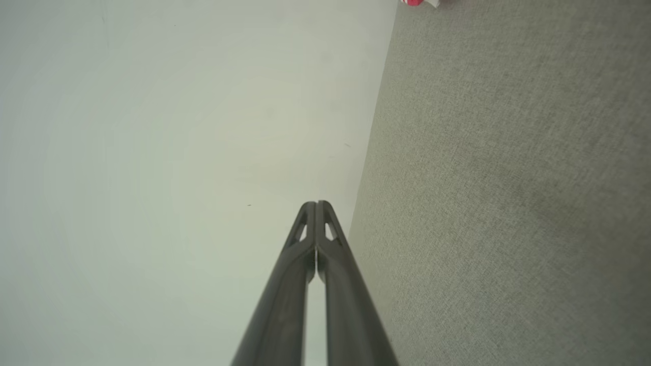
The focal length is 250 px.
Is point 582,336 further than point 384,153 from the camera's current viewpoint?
No

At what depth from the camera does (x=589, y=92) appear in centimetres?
10.9

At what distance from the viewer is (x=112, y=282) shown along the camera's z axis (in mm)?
608

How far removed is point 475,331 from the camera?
0.555ft

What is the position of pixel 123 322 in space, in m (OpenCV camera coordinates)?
(-0.544, 0.324, 0.656)

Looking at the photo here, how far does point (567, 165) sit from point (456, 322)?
0.131 meters

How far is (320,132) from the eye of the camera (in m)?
0.579

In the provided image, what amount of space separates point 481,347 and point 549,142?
135 mm

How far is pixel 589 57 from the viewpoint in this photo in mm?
109

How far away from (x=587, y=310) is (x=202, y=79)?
59.4cm

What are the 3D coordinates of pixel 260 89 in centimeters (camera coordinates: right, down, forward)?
(-13.5, -23.9, 52.2)

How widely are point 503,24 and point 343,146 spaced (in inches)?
17.55

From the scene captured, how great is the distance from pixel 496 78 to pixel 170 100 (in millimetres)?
536

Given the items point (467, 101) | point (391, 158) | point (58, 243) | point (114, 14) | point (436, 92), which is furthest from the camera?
point (58, 243)

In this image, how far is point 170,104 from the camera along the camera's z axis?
0.483 m

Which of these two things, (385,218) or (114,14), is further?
(114,14)

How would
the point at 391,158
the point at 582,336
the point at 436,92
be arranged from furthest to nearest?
the point at 391,158, the point at 436,92, the point at 582,336

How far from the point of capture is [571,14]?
117 millimetres

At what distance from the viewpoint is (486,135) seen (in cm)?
16.9

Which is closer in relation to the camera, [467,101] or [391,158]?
[467,101]

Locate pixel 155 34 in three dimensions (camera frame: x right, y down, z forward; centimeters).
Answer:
(-30.5, -30.5, 43.7)

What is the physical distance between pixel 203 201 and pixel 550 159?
23.22 inches

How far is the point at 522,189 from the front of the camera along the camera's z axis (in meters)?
0.141
